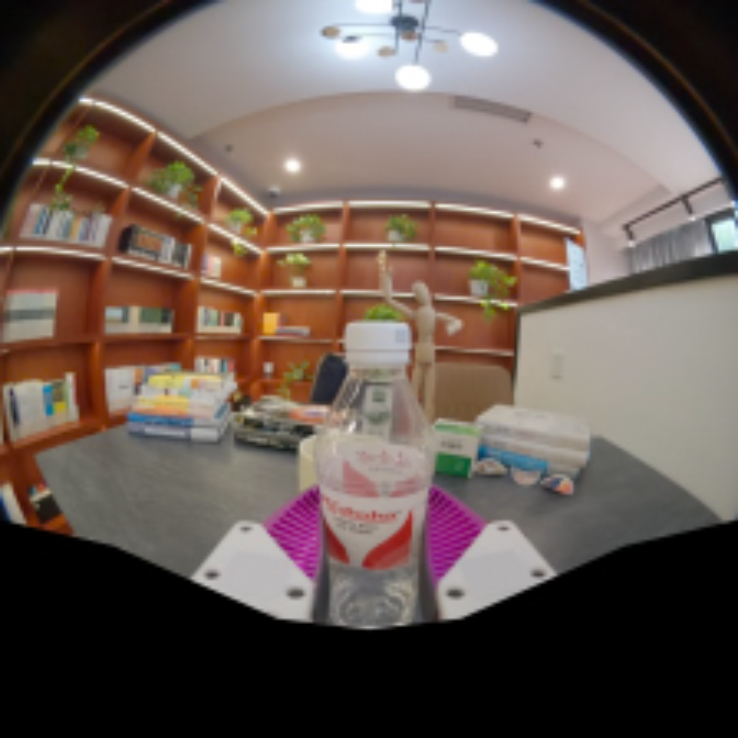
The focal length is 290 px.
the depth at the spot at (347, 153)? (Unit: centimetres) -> Around 176.6 centimetres
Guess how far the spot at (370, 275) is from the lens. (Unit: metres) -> Around 2.522 metres
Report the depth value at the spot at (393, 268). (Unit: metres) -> Around 2.487 metres
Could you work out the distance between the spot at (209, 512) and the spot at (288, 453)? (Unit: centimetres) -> Around 22.8 centimetres
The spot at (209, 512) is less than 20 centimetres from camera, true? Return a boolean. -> False
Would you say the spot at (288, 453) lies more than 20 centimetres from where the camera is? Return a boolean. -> True
